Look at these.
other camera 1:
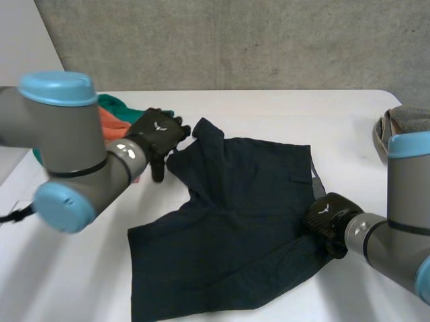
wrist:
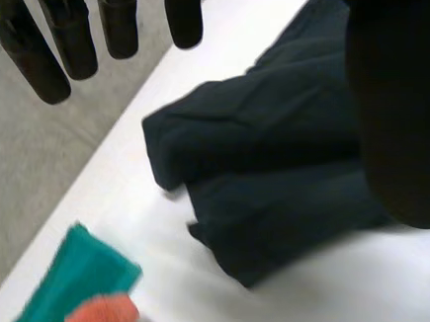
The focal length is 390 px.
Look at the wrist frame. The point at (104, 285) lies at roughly 34.9 cm from the camera.
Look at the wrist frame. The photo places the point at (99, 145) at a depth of 65.0 cm.
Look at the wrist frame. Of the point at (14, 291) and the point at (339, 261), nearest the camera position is the point at (339, 261).
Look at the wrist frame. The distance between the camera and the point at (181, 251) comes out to 32.5 cm.
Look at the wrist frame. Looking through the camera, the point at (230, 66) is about 50.0 cm away.
